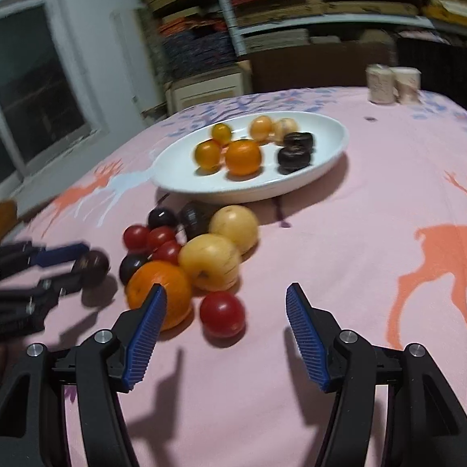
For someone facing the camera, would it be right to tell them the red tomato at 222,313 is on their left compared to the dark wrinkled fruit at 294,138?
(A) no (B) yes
A
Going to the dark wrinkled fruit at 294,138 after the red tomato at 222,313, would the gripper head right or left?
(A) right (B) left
A
